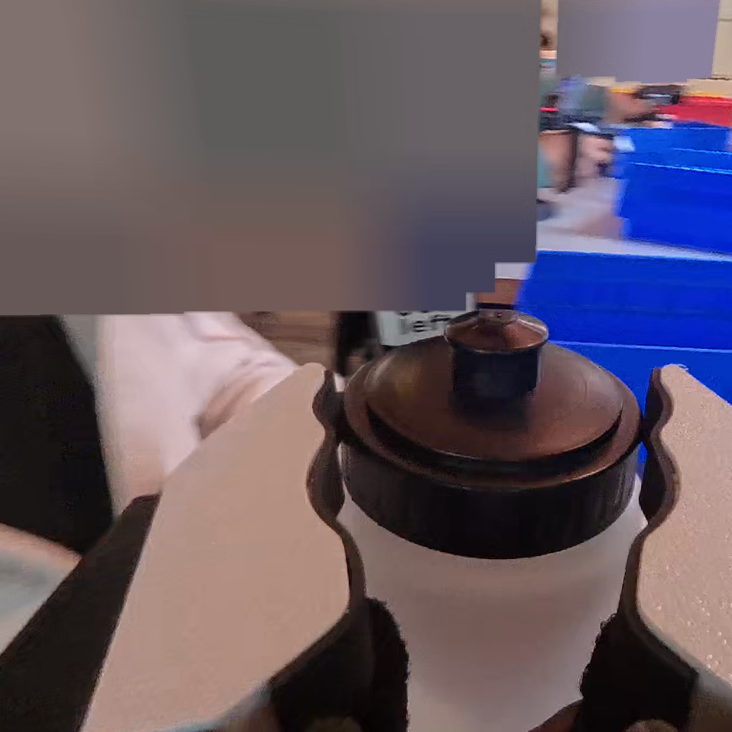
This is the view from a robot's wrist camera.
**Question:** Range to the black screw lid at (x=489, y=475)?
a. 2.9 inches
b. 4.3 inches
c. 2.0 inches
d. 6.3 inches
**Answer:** b

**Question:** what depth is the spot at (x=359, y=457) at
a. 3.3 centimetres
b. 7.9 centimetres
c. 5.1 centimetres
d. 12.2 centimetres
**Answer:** d

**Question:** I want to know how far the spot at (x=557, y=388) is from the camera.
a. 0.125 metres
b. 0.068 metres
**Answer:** a

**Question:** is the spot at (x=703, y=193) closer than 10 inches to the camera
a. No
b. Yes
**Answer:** a

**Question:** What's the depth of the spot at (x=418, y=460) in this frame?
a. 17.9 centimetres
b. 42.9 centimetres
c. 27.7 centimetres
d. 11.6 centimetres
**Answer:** d

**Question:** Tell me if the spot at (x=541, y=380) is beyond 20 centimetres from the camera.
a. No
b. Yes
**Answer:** a

